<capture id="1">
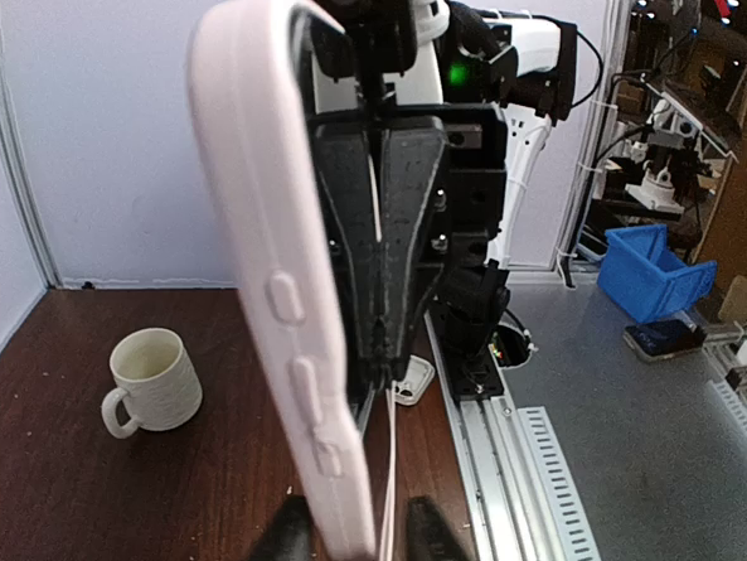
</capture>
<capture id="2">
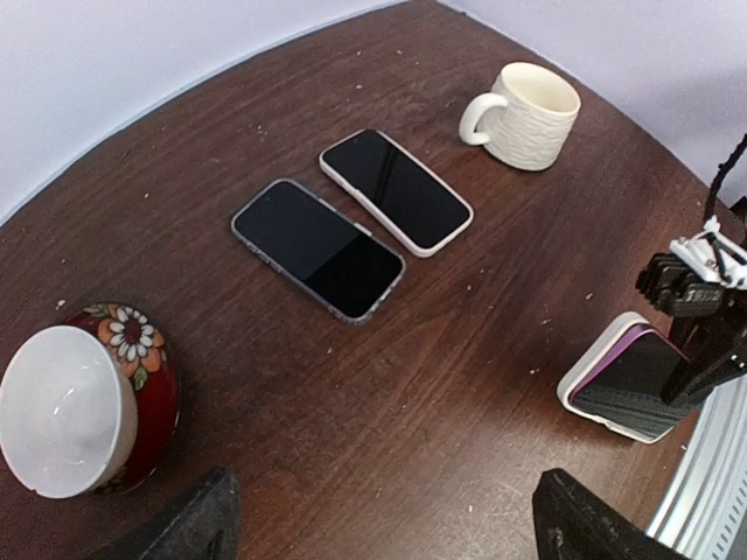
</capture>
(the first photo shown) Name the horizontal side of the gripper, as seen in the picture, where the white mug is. Left
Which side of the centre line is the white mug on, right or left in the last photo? Right
